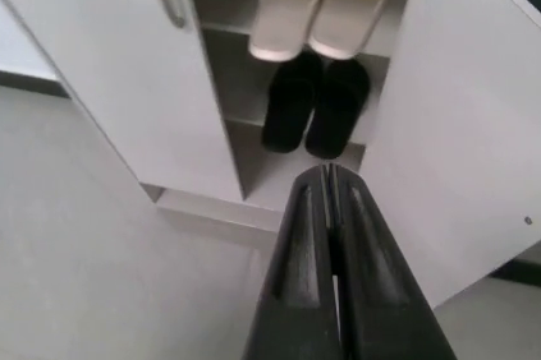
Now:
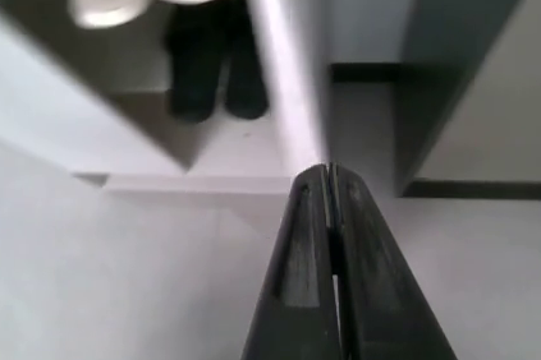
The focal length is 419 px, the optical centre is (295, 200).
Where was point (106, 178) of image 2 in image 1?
[162, 193]
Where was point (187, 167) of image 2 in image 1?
[246, 194]
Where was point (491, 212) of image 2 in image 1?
[495, 290]
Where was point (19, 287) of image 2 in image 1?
[54, 279]
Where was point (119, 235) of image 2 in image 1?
[160, 249]
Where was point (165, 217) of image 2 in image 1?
[206, 241]
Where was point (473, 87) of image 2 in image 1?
hidden
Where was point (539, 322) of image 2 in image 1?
out of view
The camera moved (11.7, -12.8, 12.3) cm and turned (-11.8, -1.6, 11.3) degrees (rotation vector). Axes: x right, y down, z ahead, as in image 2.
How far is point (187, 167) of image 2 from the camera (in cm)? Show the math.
Same point in image 1: (246, 194)
Lens distortion: small
Corrected for the turn = (246, 194) rotated by (11.8, 1.6, -11.3) degrees = (248, 116)
Disparity in x = 248 − 187 = 61 px
Pixels from centre = 248 − 295 = -47 px
Depth = (focal length × move right − pixels from centre × move ahead) / disparity = (419 × 11.7 − (-47) × 12.3) / 61 = (4902.3 − (-578.1)) / 61 = 5480.4 / 61 = 89.8 cm
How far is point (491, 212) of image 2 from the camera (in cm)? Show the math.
Same point in image 1: (495, 290)
Lens distortion: small
Corrected for the turn = (495, 290) rotated by (11.8, 1.6, -11.3) degrees = (512, 162)
Disparity in y = 162 − 212 = -50 px
Pixels from centre = 162 − 200 = -38 px
Depth = (focal length × move down − pixels from centre × move ahead) / disparity = (419 × (-12.8) − (-38) × 12.3) / (-50) = (-5363.2 − (-467.4)) / (-50) = -4895.8 / (-50) = 97.9 cm
